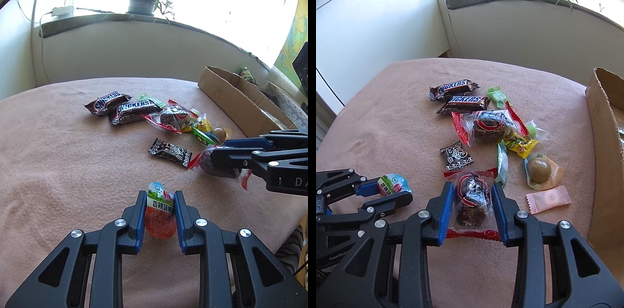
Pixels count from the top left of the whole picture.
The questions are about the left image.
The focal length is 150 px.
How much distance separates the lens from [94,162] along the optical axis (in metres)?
0.15

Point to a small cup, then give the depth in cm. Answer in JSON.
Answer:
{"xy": [161, 208], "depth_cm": 10.0}

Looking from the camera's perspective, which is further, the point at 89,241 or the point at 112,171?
the point at 112,171

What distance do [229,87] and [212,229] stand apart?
0.27 metres

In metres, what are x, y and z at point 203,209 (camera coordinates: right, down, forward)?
(0.051, 0.058, 0.136)

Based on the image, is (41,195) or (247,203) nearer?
(41,195)

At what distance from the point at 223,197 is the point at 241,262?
0.11m

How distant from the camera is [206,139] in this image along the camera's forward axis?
18.8 cm

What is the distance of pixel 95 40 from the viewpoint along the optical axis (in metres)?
0.46

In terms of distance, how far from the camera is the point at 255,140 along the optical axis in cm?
12.8

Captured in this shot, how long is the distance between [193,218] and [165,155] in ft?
0.32

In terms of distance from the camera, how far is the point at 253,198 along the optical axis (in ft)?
0.50

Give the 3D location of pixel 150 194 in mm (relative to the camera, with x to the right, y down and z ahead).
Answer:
(-3, 29, 103)

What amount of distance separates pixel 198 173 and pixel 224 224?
0.07 meters

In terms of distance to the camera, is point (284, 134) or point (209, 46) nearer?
point (284, 134)

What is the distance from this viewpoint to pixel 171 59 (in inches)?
25.08

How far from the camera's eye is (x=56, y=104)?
20.7 centimetres

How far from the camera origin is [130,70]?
25.01 inches
